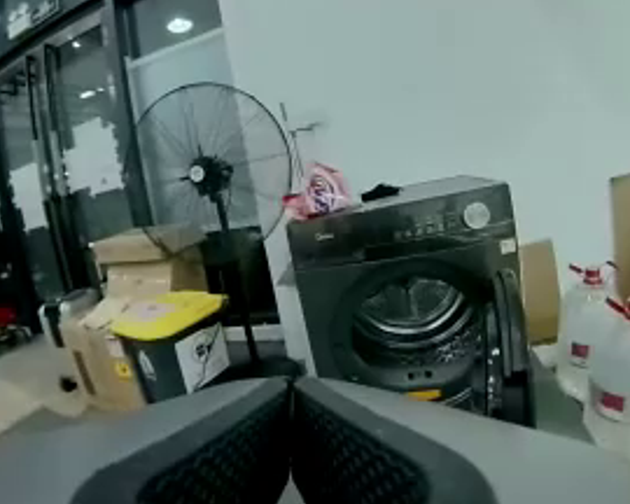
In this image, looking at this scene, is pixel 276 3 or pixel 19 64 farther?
pixel 19 64

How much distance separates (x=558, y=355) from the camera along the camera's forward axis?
1.333 meters

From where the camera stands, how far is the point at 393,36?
1426 millimetres

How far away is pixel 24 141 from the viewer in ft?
7.545

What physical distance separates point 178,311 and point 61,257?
1853 mm

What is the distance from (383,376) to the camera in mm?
1038

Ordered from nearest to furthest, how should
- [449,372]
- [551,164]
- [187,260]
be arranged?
[449,372], [551,164], [187,260]

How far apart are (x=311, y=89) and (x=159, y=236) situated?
3.425 ft

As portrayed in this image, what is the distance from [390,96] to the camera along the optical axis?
1500 mm

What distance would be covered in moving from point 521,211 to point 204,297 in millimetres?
1471

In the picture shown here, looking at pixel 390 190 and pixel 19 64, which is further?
pixel 19 64

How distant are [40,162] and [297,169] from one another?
2.190 metres

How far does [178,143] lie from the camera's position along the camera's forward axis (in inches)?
58.09

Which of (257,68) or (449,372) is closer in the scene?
(449,372)

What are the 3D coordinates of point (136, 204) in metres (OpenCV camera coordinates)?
(-1.183, -0.298, 2.158)

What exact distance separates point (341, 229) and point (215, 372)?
84.9 cm

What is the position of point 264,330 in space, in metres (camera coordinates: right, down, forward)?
(-0.307, 0.487, 2.166)

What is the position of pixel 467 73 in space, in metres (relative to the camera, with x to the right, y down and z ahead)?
(0.708, -0.795, 1.411)

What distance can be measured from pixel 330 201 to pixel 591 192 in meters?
1.363

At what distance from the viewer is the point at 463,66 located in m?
1.407

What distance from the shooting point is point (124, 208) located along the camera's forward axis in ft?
7.377

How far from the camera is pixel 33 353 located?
7.448 ft

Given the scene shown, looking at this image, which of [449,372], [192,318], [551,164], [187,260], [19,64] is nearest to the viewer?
[449,372]
